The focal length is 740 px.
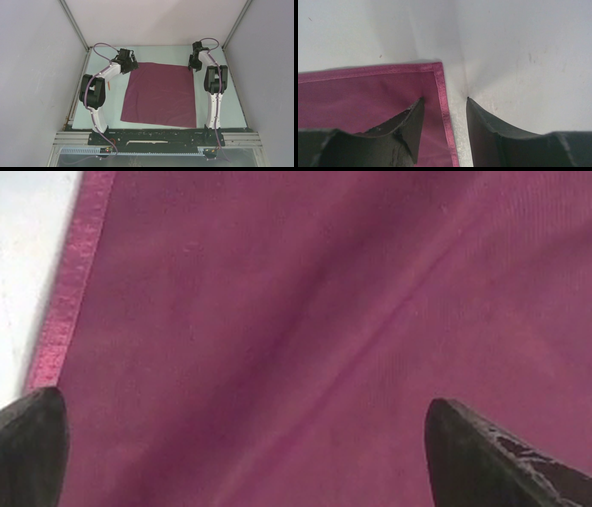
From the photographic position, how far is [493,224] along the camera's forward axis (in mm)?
244

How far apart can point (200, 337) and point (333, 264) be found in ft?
0.151

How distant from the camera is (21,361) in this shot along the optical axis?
0.196m

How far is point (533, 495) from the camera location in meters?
0.096

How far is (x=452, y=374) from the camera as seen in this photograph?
9.93 inches

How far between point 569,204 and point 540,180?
15 millimetres

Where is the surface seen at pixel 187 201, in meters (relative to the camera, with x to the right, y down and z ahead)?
(-0.031, -0.038, 0.203)

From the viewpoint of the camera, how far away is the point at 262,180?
0.210 meters

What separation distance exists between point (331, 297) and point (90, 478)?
0.296 ft

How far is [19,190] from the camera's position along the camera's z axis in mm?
186

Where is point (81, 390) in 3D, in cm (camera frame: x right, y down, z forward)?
(-6.1, 1.5, 20.5)

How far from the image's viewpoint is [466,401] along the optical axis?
10.14 inches

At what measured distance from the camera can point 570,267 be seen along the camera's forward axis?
10.26 inches

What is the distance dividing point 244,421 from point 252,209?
0.065 metres

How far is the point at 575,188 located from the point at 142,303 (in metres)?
0.151

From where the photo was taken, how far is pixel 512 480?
0.103 meters

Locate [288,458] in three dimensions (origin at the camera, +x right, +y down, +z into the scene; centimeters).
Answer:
(-0.3, 3.8, 23.6)

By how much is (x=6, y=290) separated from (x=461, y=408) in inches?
4.83
